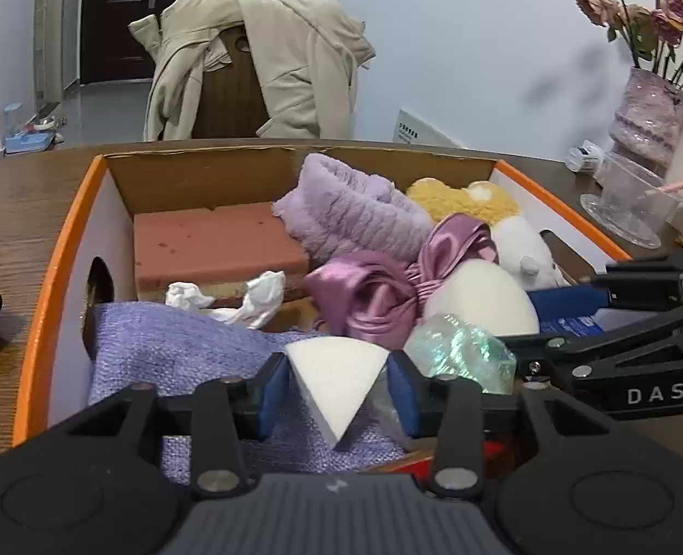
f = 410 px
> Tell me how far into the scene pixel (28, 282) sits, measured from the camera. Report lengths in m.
0.213 metres, roughly.
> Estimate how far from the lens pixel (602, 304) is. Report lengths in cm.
18.9 centimetres or so.
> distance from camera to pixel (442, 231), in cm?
About 23.9 centimetres.
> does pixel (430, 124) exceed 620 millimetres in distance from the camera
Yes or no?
Yes
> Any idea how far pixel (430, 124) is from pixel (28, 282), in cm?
Straight line: 128.9 centimetres.
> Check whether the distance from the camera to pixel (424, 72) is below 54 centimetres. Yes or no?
No
